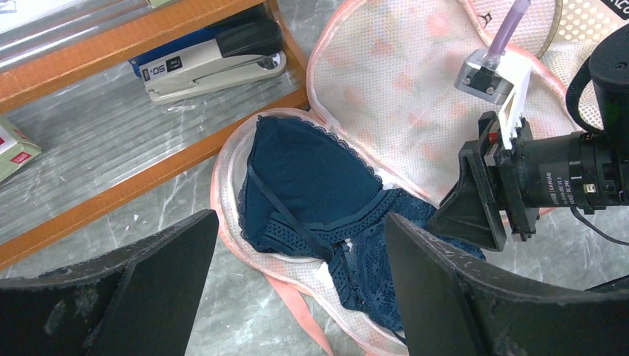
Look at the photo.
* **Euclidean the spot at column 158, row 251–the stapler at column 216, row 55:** 26.6 cm
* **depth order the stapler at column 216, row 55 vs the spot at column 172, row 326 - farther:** the stapler at column 216, row 55
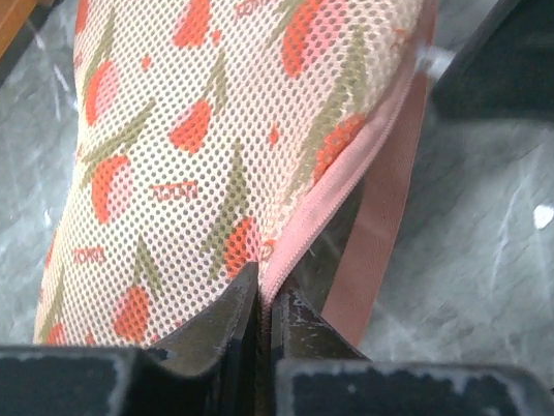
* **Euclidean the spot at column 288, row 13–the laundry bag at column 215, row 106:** 4.1 cm
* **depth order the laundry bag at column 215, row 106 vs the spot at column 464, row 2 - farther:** the spot at column 464, row 2
